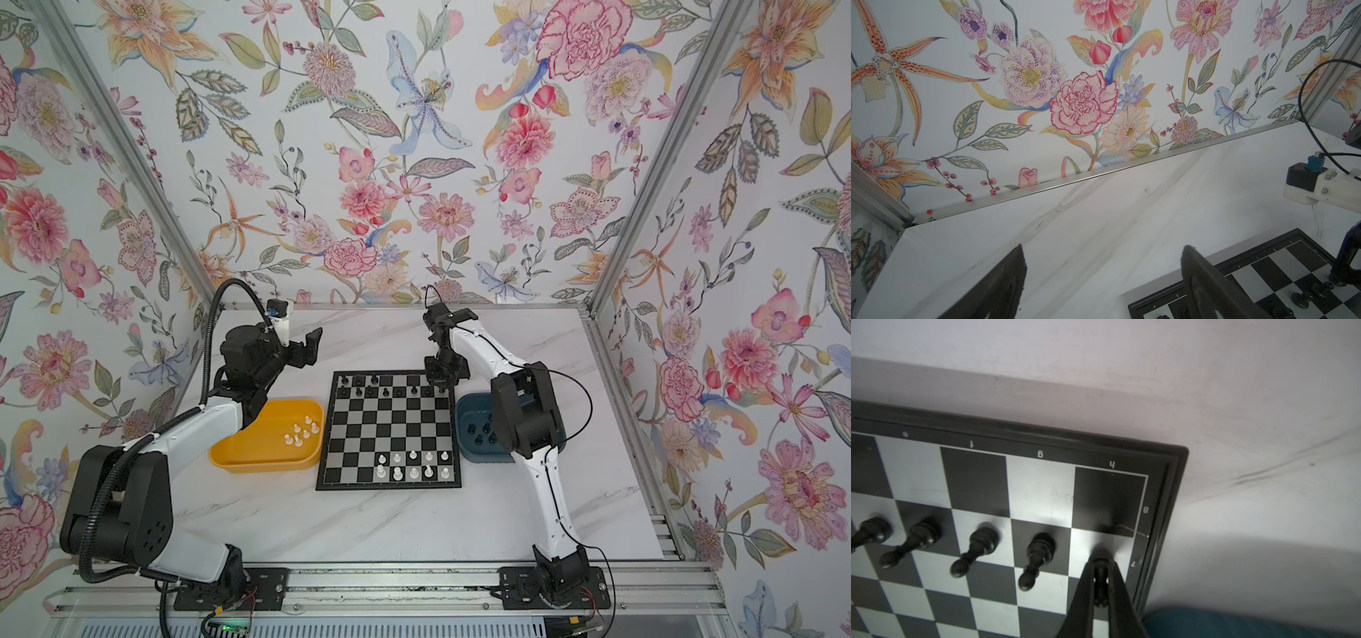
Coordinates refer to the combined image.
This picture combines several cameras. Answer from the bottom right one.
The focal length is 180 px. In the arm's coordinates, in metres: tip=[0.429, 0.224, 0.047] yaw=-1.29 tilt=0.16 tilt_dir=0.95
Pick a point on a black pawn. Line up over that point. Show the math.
Black pawn: pixel (1101, 582)
Where the gripper would land: (1097, 572)
Offset right in the picture ≈ 0.003 m
Offset up in the picture ≈ 0.000 m
Picture right, in the arm's axes = (cos(yaw), sin(yaw)) = (cos(-1.29), sin(-1.29)) = (0.277, -0.961)
Picture up, in the arm's axes = (-sin(yaw), cos(yaw)) = (0.961, 0.277)
Move = offset right * picture right + offset up * picture up = 0.003 * (0.277, -0.961) + 0.000 * (0.961, 0.277) = (0.001, -0.003) m
New position = tip + move = (0.429, 0.224) + (0.001, -0.003) = (0.430, 0.221) m
Distance to move = sqrt(0.001^2 + (-0.003)^2) = 0.003 m
Already lined up (within 0.02 m)? 0.003 < 0.02, so yes
